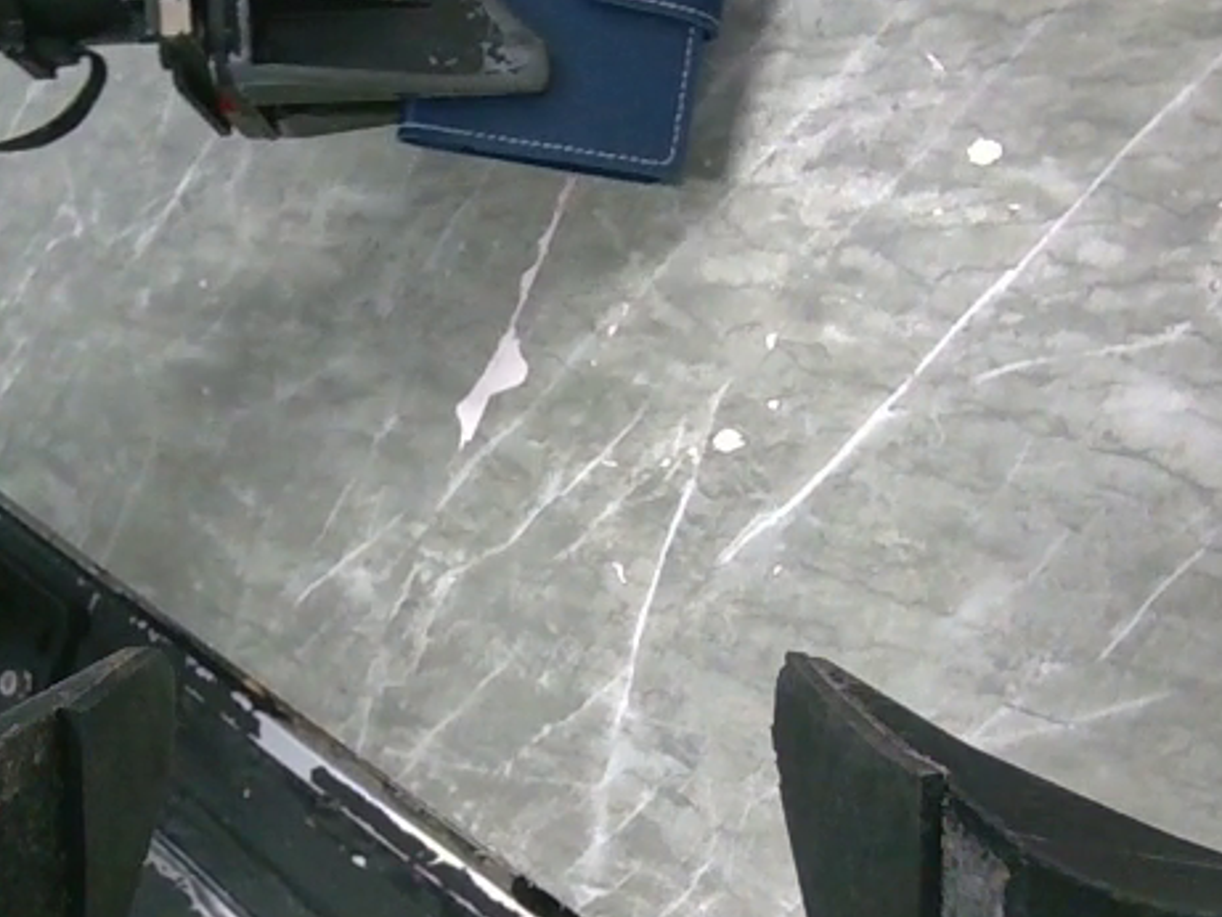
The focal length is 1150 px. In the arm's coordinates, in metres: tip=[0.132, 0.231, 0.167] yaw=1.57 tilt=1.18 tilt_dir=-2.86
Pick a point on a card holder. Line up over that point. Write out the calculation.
Card holder: pixel (568, 27)
Where the gripper would land: (863, 740)
Offset right in the image ≈ -0.053 m
Offset up in the image ≈ 0.189 m
Image right, in the arm's axes = (cos(yaw), sin(yaw)) = (cos(1.57), sin(1.57)) = (0.001, 1.000)
Image up, in the arm's axes = (-sin(yaw), cos(yaw)) = (-1.000, 0.001)
Move = offset right × image right + offset up × image up = -0.053 × (0.001, 1.000) + 0.189 × (-1.000, 0.001) = (-0.189, -0.053) m
Goal = tip + move = (0.132, 0.231) + (-0.189, -0.053) = (-0.057, 0.178) m
Distance to move = √((-0.189)² + (-0.053)²) = 0.196 m
Lined up to begin with (within 0.02 m)? 0.196 ≥ 0.02, so no
